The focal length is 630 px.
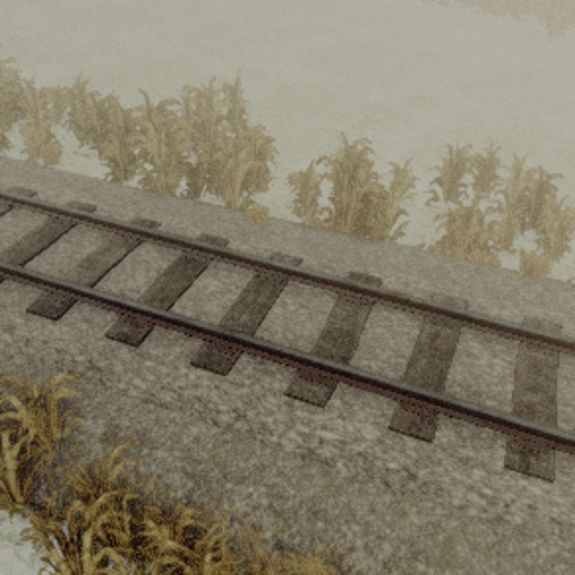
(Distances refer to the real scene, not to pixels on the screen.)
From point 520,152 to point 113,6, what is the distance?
18.6 m

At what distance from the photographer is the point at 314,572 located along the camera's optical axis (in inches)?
235

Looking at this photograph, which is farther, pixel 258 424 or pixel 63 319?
pixel 63 319

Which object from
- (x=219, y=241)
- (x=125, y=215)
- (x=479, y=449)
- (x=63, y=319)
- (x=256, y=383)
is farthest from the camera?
(x=125, y=215)

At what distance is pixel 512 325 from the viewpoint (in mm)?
8059

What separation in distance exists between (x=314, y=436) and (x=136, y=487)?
1.90m

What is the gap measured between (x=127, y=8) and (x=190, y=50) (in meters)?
6.22

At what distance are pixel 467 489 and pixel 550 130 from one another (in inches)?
478

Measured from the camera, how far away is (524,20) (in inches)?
936

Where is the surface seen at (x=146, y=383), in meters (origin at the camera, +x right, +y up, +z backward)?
(-1.64, -1.07, -7.65)

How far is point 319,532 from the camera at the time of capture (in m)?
6.37

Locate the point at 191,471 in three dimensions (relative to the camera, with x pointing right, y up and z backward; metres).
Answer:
(-0.98, -1.85, -6.84)

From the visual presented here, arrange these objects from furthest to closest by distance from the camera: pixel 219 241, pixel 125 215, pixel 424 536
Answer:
pixel 125 215 → pixel 219 241 → pixel 424 536

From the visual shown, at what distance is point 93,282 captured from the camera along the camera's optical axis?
8892 mm

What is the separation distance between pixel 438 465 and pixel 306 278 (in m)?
3.22

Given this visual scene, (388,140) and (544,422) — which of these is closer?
(544,422)

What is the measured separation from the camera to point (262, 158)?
11957mm

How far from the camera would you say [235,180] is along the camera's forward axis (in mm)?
11331

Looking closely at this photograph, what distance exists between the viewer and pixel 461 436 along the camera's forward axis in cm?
703

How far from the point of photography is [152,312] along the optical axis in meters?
8.17

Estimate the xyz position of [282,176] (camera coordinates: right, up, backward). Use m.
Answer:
(-0.10, 2.54, -13.85)

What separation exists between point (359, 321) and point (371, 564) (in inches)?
119

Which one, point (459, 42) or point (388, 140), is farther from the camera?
point (459, 42)
